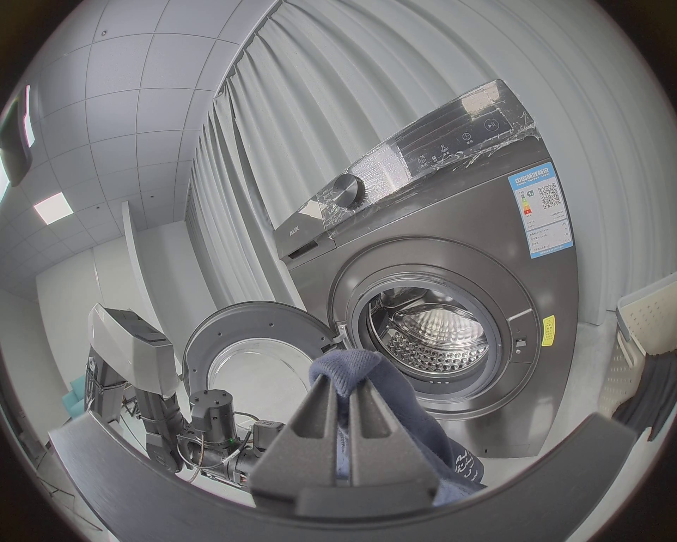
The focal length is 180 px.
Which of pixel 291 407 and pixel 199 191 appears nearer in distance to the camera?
pixel 291 407

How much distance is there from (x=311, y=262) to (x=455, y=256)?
30.9cm

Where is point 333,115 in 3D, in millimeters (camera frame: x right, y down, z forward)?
(-32, -798, 769)

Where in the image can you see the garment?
[395,401]

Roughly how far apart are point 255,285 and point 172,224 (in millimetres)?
3623

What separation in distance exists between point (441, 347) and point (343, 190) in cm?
56.4

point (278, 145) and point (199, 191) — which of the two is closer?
point (278, 145)

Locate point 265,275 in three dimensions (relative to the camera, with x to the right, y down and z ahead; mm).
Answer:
(-572, 43, 1364)

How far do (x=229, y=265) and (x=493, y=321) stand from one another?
214.3cm

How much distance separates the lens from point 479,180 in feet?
0.60

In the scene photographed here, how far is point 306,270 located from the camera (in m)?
0.46

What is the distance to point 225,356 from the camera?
366 mm

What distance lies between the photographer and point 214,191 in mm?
1555

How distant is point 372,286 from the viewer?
355 millimetres

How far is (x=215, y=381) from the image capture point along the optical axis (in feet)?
1.14

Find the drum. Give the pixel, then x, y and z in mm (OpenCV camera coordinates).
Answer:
[438,339], at (343, 240, 569)

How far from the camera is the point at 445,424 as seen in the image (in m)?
0.34

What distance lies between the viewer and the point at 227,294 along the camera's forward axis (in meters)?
2.19

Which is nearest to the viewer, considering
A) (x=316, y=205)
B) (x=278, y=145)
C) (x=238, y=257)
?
(x=316, y=205)
